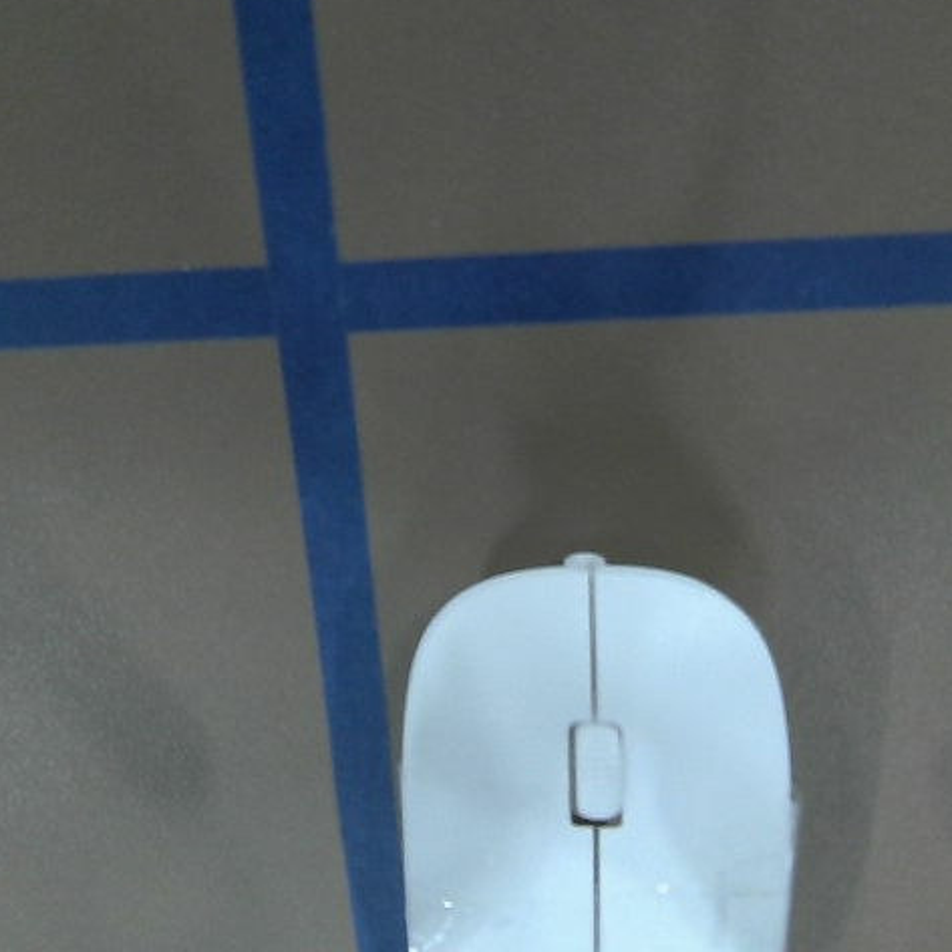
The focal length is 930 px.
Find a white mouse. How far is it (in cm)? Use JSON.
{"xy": [598, 781], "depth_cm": 13.1}
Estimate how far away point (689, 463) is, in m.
0.139
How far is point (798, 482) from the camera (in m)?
0.140
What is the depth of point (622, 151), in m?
0.125
